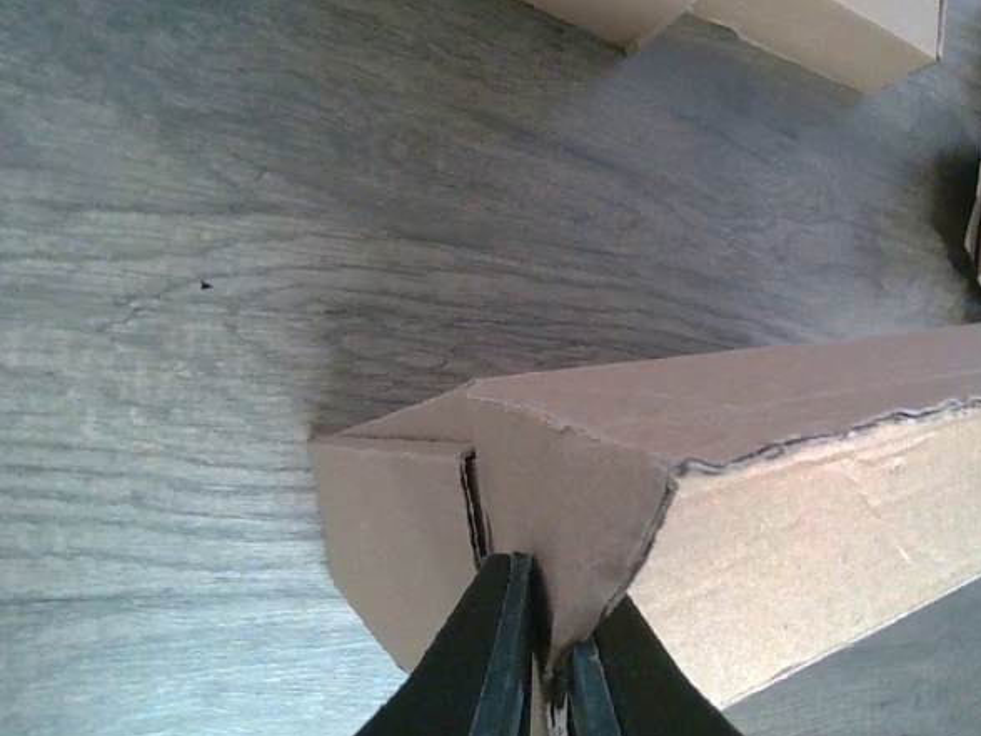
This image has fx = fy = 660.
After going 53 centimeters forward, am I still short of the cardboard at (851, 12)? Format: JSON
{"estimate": false}
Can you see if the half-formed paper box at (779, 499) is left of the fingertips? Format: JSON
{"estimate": false}
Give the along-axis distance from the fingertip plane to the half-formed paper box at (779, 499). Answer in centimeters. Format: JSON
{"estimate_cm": 3.9}
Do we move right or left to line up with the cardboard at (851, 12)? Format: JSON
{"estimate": "right"}
